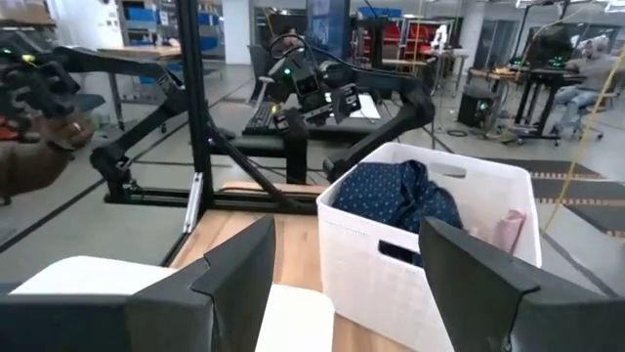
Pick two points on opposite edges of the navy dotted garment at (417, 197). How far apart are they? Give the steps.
Physical size ≈ 18.3 cm
Endpoints: (347, 176), (457, 209)
Apparent size = √((457 - 347)² + (209 - 176)²) = 115 px
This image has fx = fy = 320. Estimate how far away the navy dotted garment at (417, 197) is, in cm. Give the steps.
Distance from the camera = focal length · physical size / apparent size = 320 · 18.3 / 115 = 50.9 cm
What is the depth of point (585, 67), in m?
3.99
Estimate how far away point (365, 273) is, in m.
0.48
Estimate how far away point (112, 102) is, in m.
3.84
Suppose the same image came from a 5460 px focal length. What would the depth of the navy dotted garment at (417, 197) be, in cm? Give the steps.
Distance from the camera = focal length · physical size / apparent size = 5460 · 18.3 / 115 = 868.9 cm
